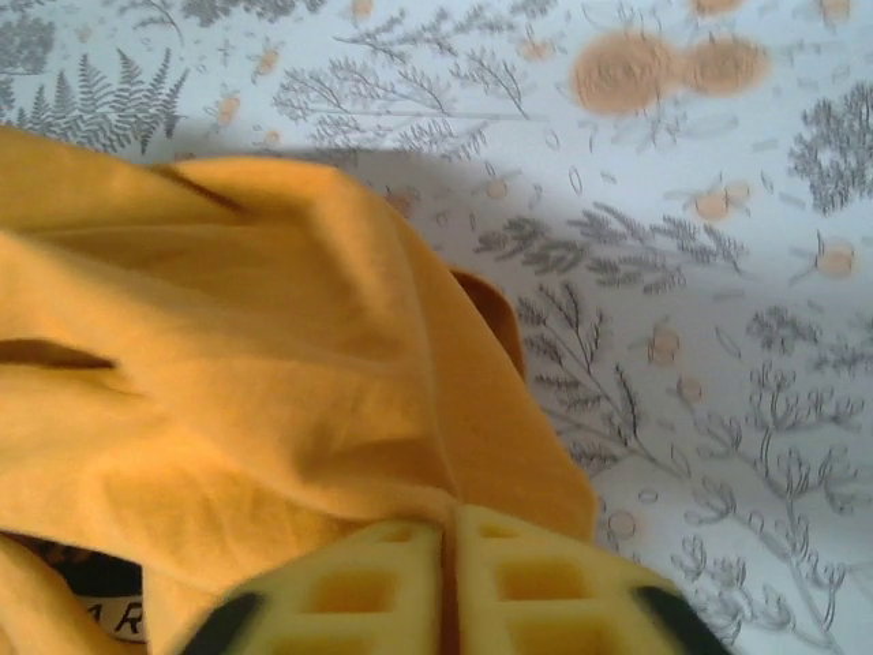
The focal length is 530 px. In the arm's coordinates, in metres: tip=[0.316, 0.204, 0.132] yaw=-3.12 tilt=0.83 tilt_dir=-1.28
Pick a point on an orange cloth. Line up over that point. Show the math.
Orange cloth: at (247, 369)
Where the gripper would land: (532, 523)
Offset right in the picture ≈ -0.036 m
Offset up in the picture ≈ 0.030 m
Picture right, in the arm's axes = (cos(yaw), sin(yaw)) = (cos(-3.12), sin(-3.12)) = (-1.000, -0.022)
Picture up, in the arm's axes = (-sin(yaw), cos(yaw)) = (0.022, -1.000)
Move = offset right × picture right + offset up × picture up = -0.036 × (-1.000, -0.022) + 0.030 × (0.022, -1.000) = (0.037, -0.029) m
Goal = tip + move = (0.316, 0.204) + (0.037, -0.029) = (0.353, 0.175) m
Length of the move = √(0.037² + (-0.029)²) = 0.047 m
Lined up already (within 0.02 m)? 0.047 ≥ 0.02, so no
